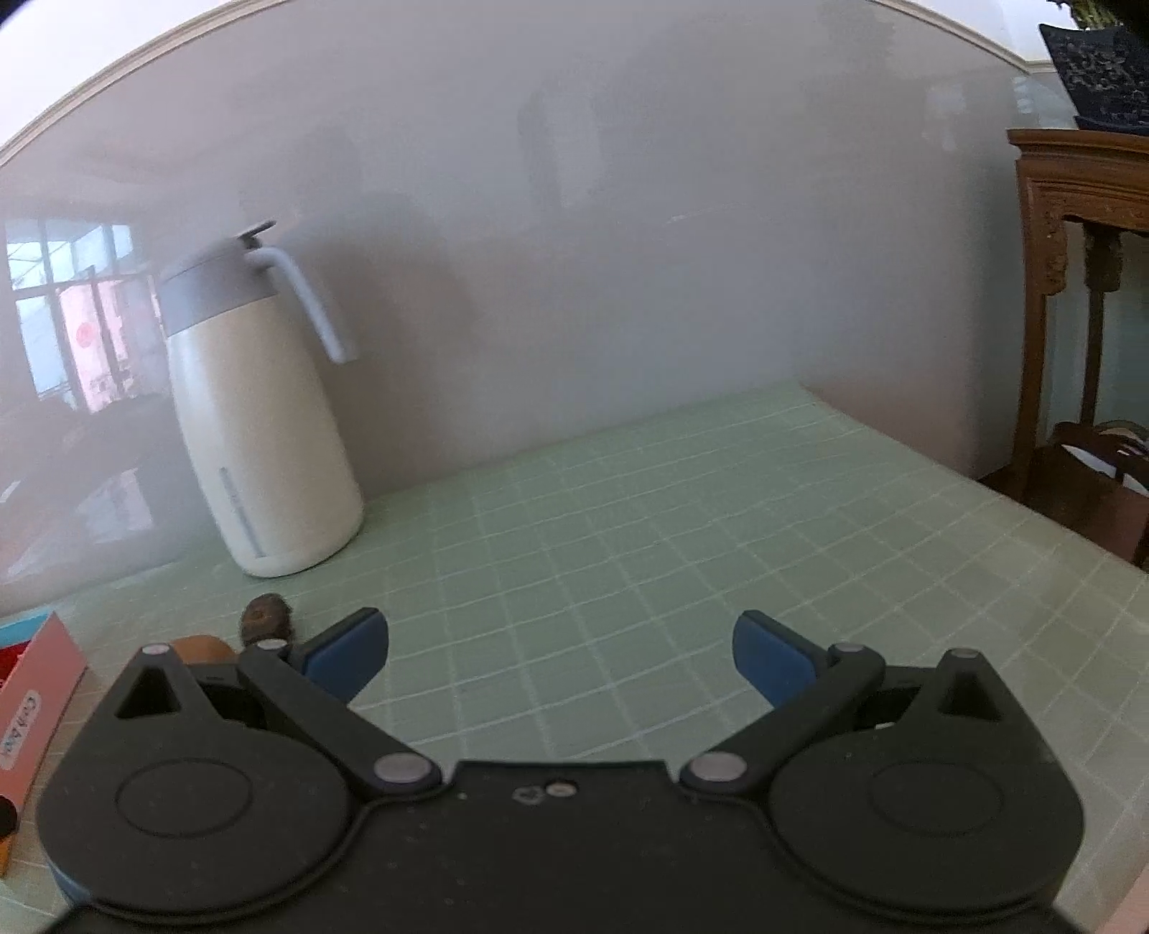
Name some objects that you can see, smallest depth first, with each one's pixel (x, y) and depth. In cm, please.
- round orange-brown object: [201, 649], 24.3 cm
- small dark brown object: [268, 615], 29.7 cm
- white thermos jug: [258, 425], 34.2 cm

